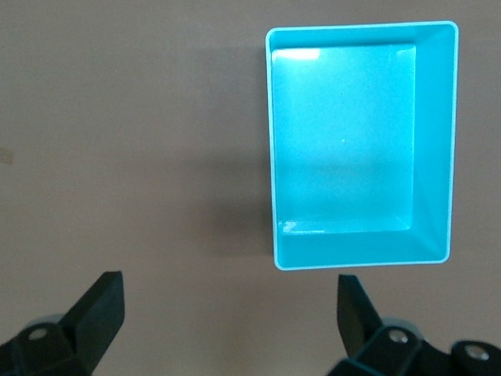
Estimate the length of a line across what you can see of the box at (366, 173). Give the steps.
Real size ≈ 31.8 cm
Endpoints: (361, 25), (370, 265)
Size in the image = √((370 − 361)² + (265 − 25)²) = 240 px
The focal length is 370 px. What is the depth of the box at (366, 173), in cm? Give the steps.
Distance = focal length × real size / size in the image = 370 × 31.8 / 240 = 49.0 cm
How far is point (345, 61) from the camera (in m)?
0.551
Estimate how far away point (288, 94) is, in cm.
55.9
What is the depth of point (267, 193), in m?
0.583
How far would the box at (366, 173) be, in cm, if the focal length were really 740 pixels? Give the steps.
Distance = focal length × real size / size in the image = 740 × 31.8 / 240 = 98.0 cm
